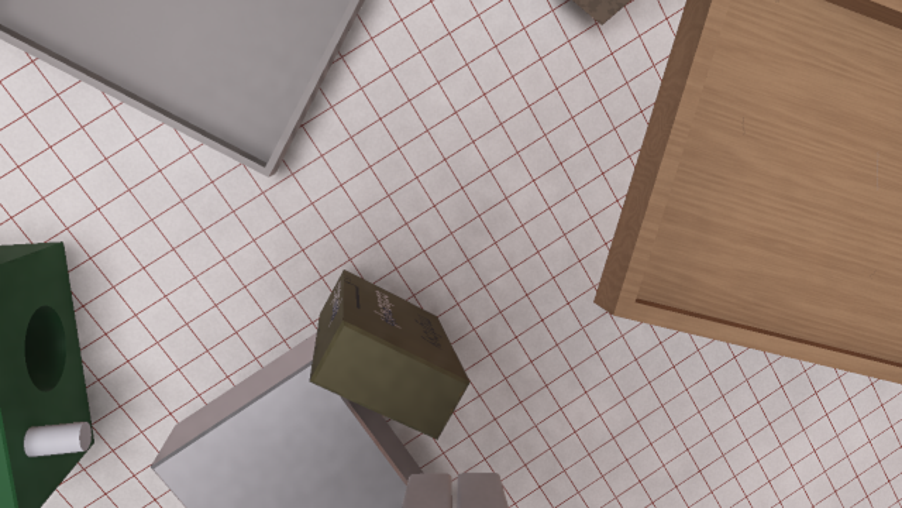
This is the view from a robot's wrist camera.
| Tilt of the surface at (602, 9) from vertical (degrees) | 26° |
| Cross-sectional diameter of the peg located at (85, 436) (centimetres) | 0.7 cm |
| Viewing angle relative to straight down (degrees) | 14° |
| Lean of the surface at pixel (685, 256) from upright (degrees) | 90° |
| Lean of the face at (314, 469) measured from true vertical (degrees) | 90° |
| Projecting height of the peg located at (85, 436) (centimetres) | 1.2 cm |
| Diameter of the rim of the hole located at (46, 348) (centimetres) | 2.2 cm |
